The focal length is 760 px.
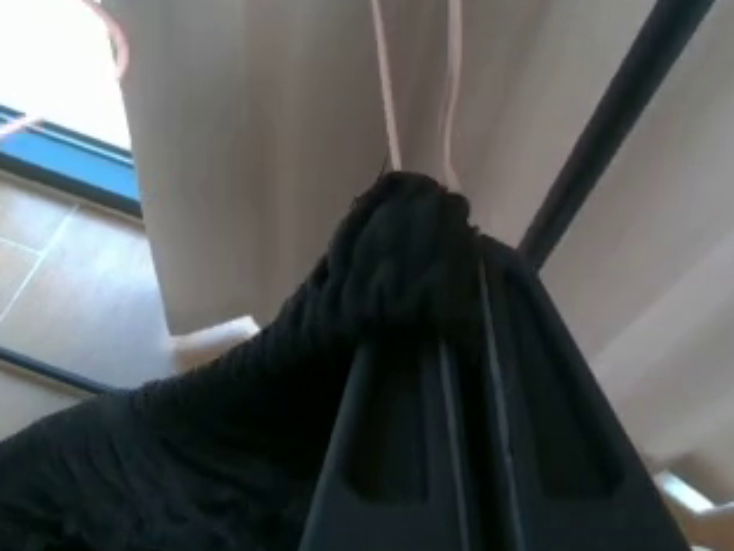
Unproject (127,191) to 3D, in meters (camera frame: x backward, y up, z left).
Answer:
(-1.403, 0.154, 0.436)

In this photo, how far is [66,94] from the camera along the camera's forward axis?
1.36 metres

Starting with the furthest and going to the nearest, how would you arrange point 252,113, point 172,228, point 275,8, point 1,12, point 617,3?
point 1,12, point 172,228, point 252,113, point 275,8, point 617,3

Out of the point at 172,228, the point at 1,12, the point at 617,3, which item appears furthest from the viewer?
the point at 1,12

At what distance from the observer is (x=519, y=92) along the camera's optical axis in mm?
645

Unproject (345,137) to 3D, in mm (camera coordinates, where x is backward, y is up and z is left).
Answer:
(-809, 146, 21)

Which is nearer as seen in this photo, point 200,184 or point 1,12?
point 200,184

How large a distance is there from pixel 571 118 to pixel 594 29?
0.301ft

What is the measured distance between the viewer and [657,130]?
2.178 feet

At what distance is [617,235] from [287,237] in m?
0.41

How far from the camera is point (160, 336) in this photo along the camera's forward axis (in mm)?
1316

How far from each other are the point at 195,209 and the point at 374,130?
309 millimetres

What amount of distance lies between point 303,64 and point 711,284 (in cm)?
46.1

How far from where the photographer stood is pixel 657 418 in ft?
3.47

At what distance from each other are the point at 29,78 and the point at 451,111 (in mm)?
949

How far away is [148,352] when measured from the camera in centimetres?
129.8

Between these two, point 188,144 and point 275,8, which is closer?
point 275,8

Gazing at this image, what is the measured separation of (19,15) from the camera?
1227 millimetres

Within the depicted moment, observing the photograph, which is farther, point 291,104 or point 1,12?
point 1,12

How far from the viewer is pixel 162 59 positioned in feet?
2.55

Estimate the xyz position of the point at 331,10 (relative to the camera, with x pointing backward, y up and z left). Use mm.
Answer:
(-655, 227, 29)

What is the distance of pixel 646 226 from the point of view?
74.6 centimetres

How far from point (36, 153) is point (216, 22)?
79.7 centimetres
